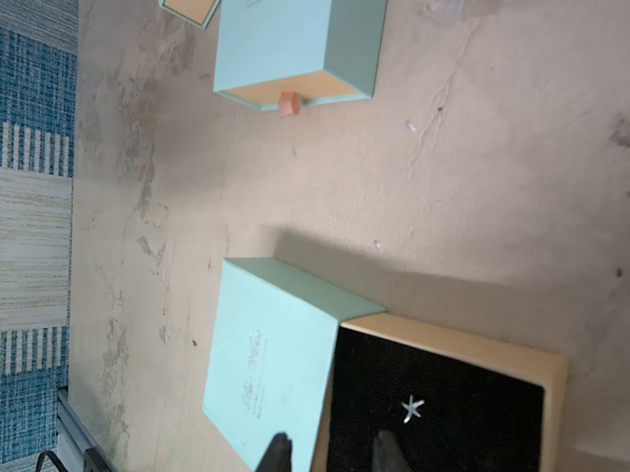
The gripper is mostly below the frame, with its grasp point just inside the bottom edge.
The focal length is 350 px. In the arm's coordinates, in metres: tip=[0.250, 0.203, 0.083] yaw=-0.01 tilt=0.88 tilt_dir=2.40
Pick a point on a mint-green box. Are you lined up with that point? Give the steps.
Mint-green box: pixel (303, 2)
Where the gripper would land if lowered straight down: (419, 409)
Error right in the image ≈ -0.043 m
Error up in the image ≈ 0.162 m
Image right, in the arm's axes = (cos(yaw), sin(yaw)) = (cos(-0.01), sin(-0.01)) = (1.000, -0.010)
Image up, in the arm's axes = (-sin(yaw), cos(yaw)) = (0.010, 1.000)
Move = error right · image right + error up · image up = -0.043 · (1.000, -0.010) + 0.162 · (0.010, 1.000) = (-0.041, 0.162) m
Goal = tip + move = (0.250, 0.203) + (-0.041, 0.162) = (0.209, 0.365) m
Distance to move = √((-0.041)² + 0.162²) = 0.167 m
Lined up (within 0.02 m)? 0.167 ≥ 0.02, so no
